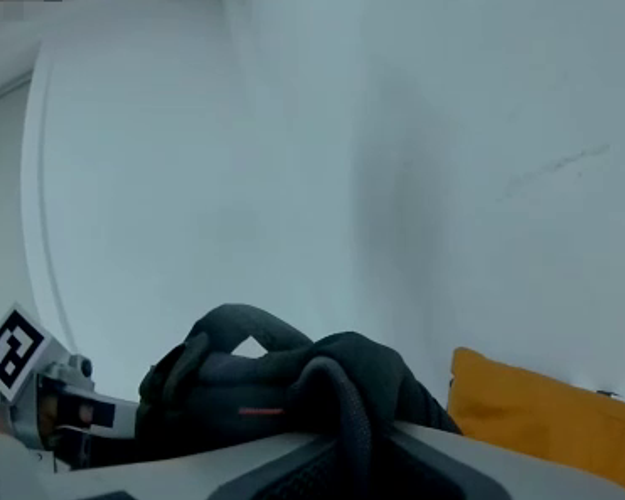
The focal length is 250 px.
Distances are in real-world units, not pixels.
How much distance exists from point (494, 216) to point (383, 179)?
24.0cm

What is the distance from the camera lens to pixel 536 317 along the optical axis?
24.3cm

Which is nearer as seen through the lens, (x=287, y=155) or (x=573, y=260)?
(x=573, y=260)

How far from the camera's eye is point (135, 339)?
2.501ft

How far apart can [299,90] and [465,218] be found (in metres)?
0.61

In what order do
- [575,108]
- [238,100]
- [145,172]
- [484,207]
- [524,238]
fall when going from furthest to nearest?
[238,100]
[145,172]
[484,207]
[524,238]
[575,108]

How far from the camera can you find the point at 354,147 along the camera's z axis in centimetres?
54.6

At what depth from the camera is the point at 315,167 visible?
0.72 meters

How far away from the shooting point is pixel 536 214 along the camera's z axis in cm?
23.0

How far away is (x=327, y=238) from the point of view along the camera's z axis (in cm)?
76.5

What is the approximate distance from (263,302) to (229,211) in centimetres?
33.9

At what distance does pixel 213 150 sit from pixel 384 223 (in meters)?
0.73

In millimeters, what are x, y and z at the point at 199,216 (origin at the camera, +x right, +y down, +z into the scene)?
(-387, -122, 889)

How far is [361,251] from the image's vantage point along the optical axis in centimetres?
62.1

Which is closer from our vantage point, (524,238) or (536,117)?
(536,117)

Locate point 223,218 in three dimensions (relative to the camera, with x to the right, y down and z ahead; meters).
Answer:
(-0.310, -0.115, 0.909)

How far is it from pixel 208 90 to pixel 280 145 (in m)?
0.42

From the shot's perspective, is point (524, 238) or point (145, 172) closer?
point (524, 238)

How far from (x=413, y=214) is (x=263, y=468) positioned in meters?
0.44

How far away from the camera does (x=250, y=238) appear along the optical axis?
0.92 meters

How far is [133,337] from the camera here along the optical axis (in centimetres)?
76.2

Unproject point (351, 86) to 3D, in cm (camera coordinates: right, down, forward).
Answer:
(6.6, -34.0, 49.9)

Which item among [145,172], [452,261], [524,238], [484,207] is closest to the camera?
[524,238]
